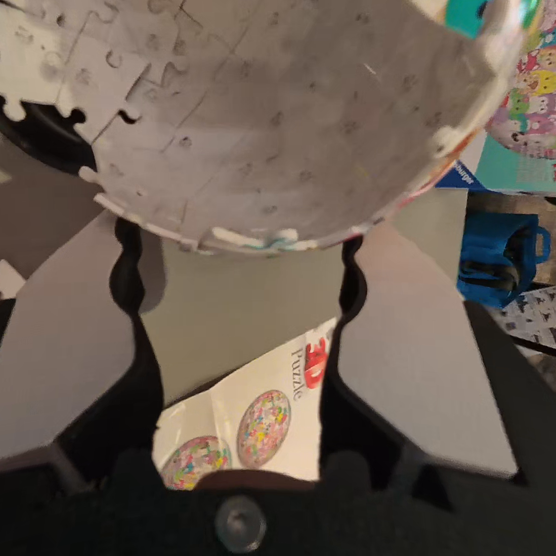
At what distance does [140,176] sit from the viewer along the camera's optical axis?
4.09 inches

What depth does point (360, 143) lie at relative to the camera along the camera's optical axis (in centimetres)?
8.1

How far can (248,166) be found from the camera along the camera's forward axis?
0.327 feet

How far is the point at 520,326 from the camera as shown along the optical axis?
1.96 m

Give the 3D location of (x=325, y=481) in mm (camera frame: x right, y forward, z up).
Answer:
(6, 61, -28)

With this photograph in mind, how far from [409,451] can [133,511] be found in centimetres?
4.0

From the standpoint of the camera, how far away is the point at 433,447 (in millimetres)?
66

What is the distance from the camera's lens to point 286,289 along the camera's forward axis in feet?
0.79

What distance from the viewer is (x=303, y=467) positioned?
0.927 feet

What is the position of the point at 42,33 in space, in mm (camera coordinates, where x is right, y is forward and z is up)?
(-70, 110, 73)

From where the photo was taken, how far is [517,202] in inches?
100.09

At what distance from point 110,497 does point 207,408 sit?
16.4 centimetres

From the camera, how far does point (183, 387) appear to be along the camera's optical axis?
20.1 cm

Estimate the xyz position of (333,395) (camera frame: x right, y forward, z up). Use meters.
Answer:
(0.009, 0.075, -0.020)
